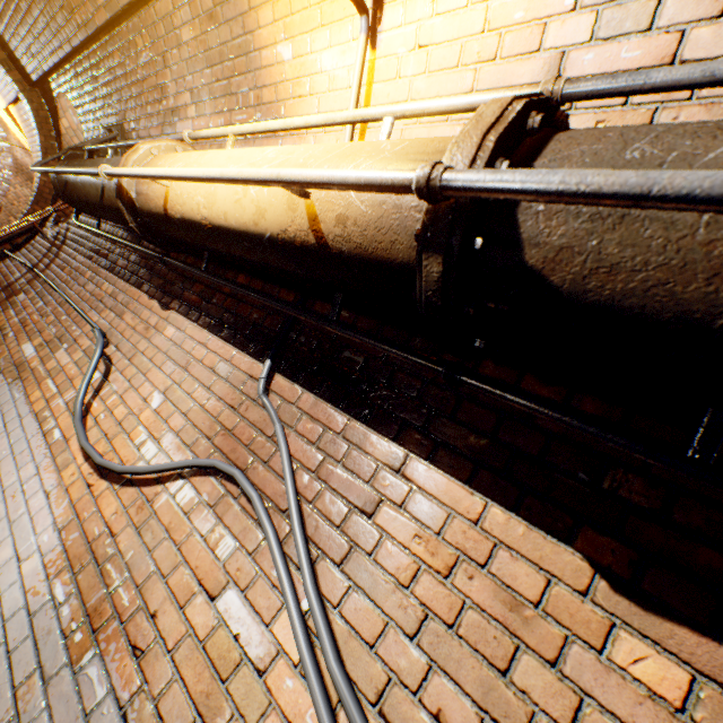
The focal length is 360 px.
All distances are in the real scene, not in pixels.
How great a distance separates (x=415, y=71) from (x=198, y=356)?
6.15 feet

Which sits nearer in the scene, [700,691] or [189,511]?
[700,691]

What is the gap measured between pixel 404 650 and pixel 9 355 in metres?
4.06

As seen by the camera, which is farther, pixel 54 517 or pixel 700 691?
pixel 54 517

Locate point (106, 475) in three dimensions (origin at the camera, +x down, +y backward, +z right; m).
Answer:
(0.59, -1.88, -1.32)

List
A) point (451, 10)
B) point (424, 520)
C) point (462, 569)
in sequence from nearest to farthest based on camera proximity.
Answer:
point (462, 569), point (424, 520), point (451, 10)

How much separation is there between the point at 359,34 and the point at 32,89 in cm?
714

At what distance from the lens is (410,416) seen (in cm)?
140

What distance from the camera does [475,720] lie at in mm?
901

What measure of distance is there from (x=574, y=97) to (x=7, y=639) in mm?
2588

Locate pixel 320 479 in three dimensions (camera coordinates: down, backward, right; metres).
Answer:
(0.47, -1.45, -0.17)

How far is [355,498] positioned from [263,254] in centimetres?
96

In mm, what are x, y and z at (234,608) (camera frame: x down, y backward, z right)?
(859, -1258, -442)

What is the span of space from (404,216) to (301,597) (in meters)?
1.22

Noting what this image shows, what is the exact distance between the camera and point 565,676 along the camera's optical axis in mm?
887

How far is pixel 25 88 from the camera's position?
221 inches

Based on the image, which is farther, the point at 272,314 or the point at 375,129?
the point at 272,314

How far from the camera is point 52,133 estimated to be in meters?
6.01

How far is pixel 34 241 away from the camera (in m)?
5.85

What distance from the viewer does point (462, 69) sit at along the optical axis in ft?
4.65

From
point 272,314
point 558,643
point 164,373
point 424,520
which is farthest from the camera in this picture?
point 164,373

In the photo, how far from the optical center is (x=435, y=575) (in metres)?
1.11

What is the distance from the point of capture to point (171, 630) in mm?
1270
